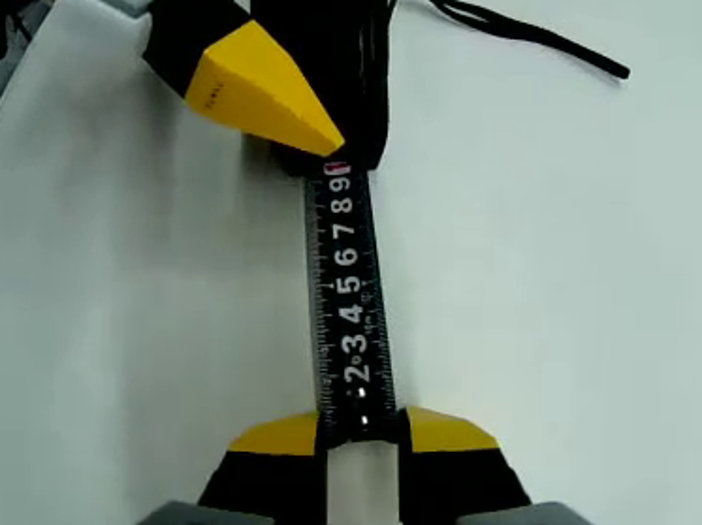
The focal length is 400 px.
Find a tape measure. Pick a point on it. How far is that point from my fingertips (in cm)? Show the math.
Where the fingertips would meet: at (379, 405), depth ≈ 12.5 cm
Tape measure: at (351, 343), depth ≈ 11.9 cm
Ahead = object depth - fingertip depth = 11.9 - 12.5 = -0.6 cm
Right of the fingertips ≈ -0.9 cm
Down from the fingertips ≈ -2.5 cm
Straight-line distance = √(ahead² + right² + down²) = √((-0.6)² + (-0.9)² + (-2.5)²) = 2.7 cm
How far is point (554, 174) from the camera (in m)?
0.154
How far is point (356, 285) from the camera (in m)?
0.127
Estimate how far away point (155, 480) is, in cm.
11.1
